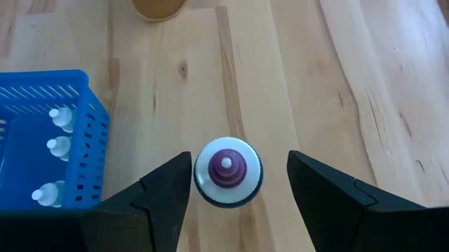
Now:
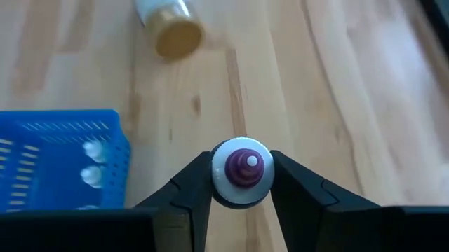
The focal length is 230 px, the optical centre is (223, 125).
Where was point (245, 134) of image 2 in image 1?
[238, 101]
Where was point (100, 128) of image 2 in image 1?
[70, 94]
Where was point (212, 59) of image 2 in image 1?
[201, 18]
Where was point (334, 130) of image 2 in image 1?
[338, 95]
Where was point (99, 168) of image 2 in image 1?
[69, 138]
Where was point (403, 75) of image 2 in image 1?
[417, 32]
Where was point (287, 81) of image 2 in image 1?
[285, 41]
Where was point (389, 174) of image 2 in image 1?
[398, 142]
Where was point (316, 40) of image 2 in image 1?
out of view
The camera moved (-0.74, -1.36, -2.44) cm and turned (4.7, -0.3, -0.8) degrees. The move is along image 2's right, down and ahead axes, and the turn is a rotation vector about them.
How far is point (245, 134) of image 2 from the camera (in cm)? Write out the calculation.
Match in image 1: (238, 101)
Lens distortion: small
Without the rotation = (238, 101) rotated by (-4.7, 0.3, 0.8) degrees = (239, 120)
Parallax in y = 120 − 134 = -14 px
Pixels from centre = 120 − 125 = -5 px
Depth = (focal length × move down − pixels from centre × move ahead) / parallax = (230 × (-1.36) − (-5) × (-2.44)) / (-14) = (-312.8 − 12.2) / (-14) = -325 / (-14) = 23.2 cm
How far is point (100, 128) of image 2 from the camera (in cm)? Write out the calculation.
Match in image 1: (70, 94)
Lens distortion: small
Without the rotation = (70, 94) rotated by (-4.7, 0.3, 0.8) degrees = (73, 111)
Parallax in x = 73 − 100 = -27 px
Pixels from centre = 73 − 223 = -150 px
Depth = (focal length × move right − pixels from centre × move ahead) / parallax = (230 × (-0.74) − (-150) × (-2.44)) / (-27) = (-170.2 − 366) / (-27) = -536.2 / (-27) = 19.9 cm
